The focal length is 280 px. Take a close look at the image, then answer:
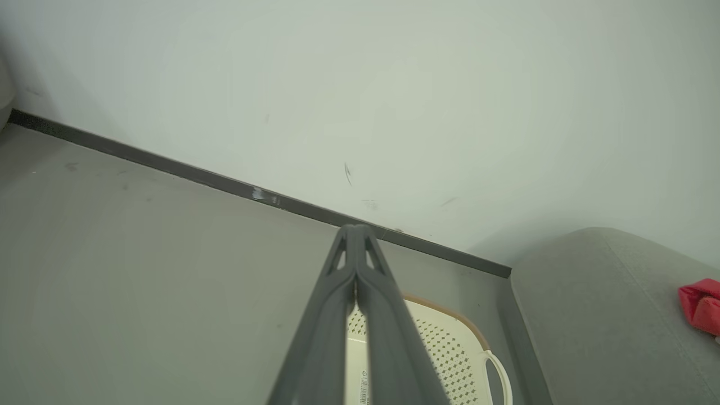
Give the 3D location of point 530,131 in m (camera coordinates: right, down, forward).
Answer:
(0.337, -0.127, 0.535)

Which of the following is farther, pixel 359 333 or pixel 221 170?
pixel 221 170

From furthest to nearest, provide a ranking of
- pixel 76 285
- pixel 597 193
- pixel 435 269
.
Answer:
pixel 435 269
pixel 597 193
pixel 76 285

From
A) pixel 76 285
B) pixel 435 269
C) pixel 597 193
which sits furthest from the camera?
pixel 435 269

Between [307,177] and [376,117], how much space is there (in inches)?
8.93

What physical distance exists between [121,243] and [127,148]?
27.4cm

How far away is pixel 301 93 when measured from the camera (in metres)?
0.54

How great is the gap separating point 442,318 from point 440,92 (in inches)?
16.25

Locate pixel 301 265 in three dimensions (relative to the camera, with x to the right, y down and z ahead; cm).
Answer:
(-13.2, 15.9, 62.5)

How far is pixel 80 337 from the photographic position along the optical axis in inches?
15.57

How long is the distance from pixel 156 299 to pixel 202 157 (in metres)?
0.33

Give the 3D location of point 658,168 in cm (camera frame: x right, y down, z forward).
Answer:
(63.1, -5.8, 54.5)

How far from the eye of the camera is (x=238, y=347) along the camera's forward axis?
1.526 feet

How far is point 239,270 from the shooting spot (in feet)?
1.85

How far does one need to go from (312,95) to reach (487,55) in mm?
322

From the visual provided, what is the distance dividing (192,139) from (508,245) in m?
0.84

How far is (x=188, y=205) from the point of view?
0.64m

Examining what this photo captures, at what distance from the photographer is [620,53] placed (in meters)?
0.43

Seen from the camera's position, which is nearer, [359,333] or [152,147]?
[359,333]

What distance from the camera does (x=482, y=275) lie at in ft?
2.60

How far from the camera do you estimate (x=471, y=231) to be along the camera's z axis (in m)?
0.72

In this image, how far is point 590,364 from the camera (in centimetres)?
42.4

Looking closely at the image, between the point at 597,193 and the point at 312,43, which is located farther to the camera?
the point at 597,193
